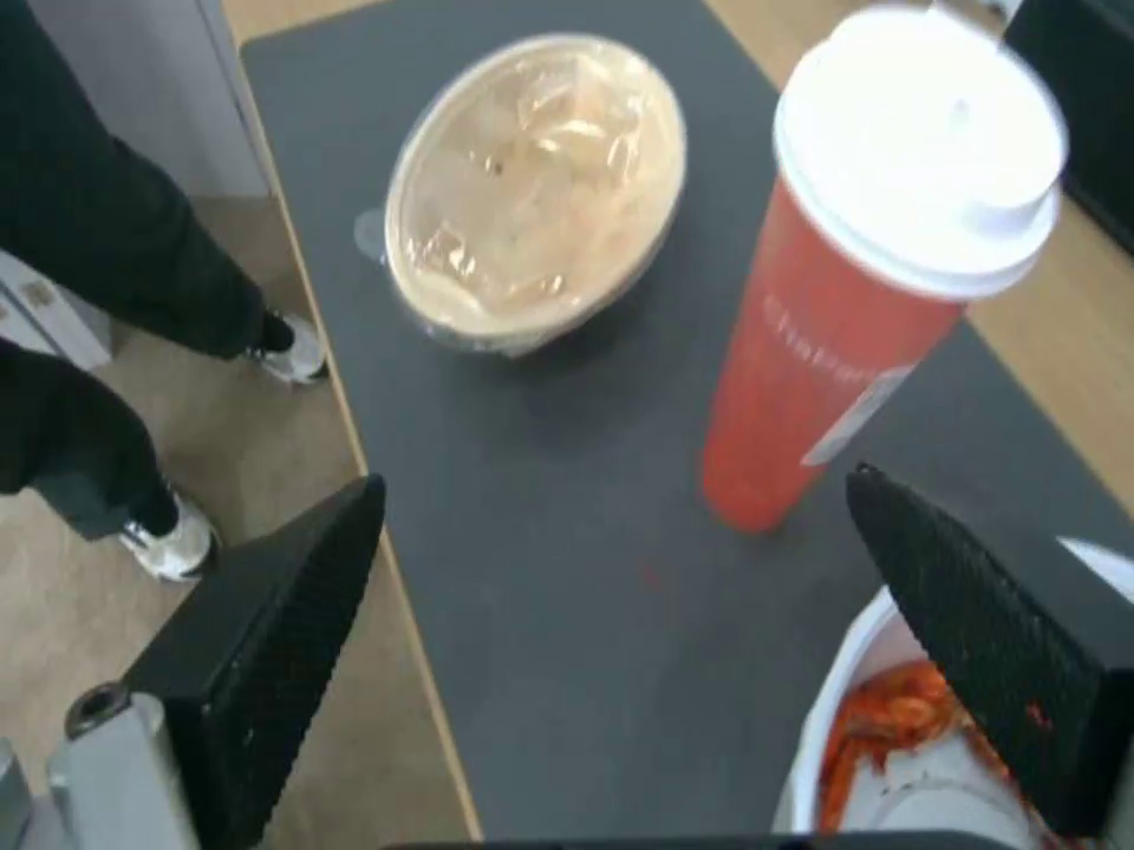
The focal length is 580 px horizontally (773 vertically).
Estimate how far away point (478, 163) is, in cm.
37.9
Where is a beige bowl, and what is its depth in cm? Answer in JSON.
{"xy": [538, 181], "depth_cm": 38.8}
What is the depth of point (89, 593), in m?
1.073
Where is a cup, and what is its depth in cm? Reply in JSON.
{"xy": [919, 139], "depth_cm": 16.9}
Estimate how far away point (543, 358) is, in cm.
36.7
